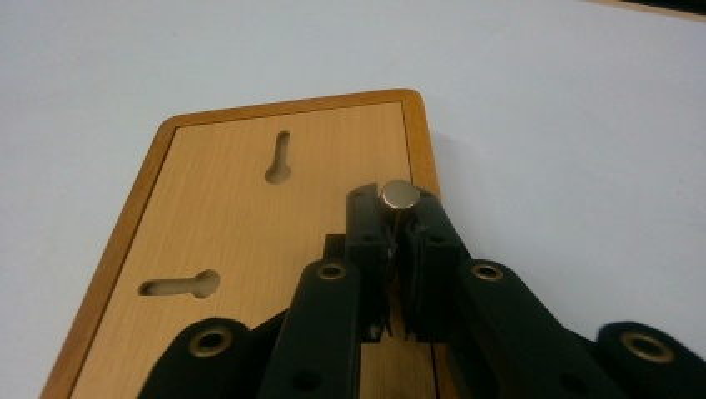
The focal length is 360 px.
Seen from the camera, which is farther off, the spot at 212,236 or the small metal pin at 398,195?
Answer:
The spot at 212,236
Please tell me whether the spot at 683,275 or the spot at 596,90 is farther from the camera.
Answer:
The spot at 596,90
Give me the depth of the spot at 422,343. Measure in metres.
Answer:
0.081 metres
I'm trying to tell which is farther from the camera, the spot at 69,29 or the spot at 203,230.
Answer:
The spot at 69,29
For this image, determine the depth of the spot at 20,298. Measure in metres.
Answer:
0.143 metres
